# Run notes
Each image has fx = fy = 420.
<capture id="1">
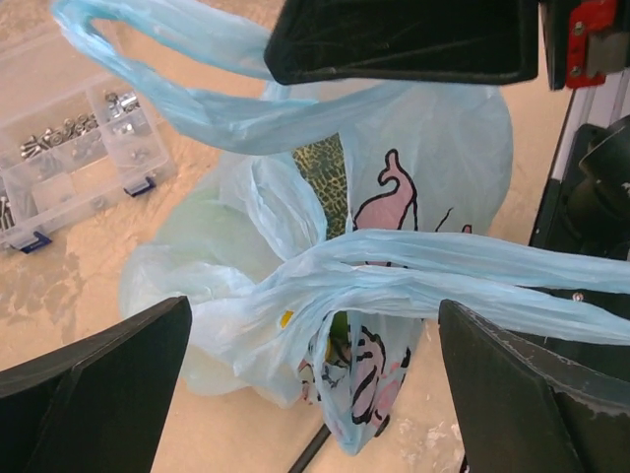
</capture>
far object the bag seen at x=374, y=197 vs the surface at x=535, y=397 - The bag seen at x=374, y=197
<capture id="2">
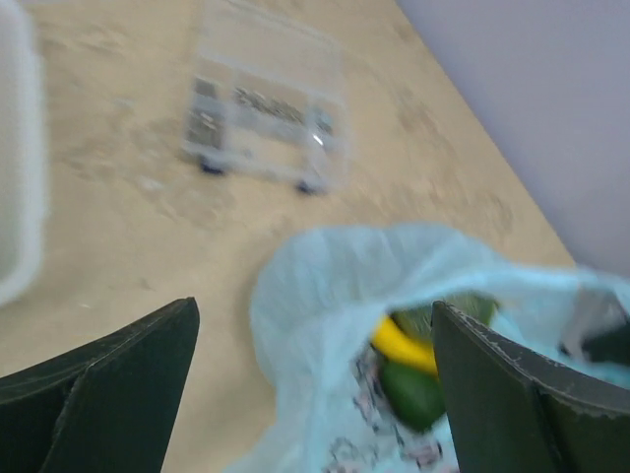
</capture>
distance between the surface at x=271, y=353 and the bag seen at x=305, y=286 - 76 mm
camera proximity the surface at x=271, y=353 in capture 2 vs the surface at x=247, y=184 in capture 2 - The surface at x=271, y=353 in capture 2
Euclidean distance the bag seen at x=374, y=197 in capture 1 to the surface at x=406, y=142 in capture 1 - 33 mm
